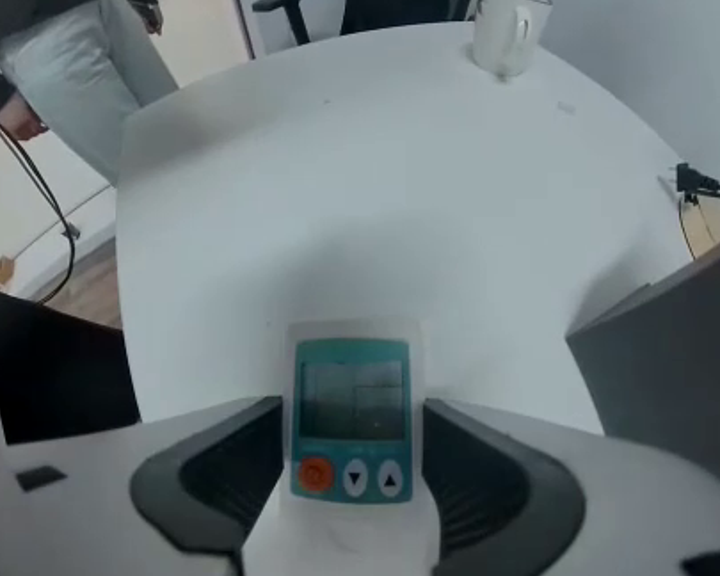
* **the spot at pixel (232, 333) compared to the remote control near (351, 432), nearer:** The remote control near (351, 432)
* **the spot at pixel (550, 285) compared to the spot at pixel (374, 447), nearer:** The spot at pixel (374, 447)
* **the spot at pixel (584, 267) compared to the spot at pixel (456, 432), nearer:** The spot at pixel (456, 432)
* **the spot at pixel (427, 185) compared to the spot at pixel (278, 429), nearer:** The spot at pixel (278, 429)
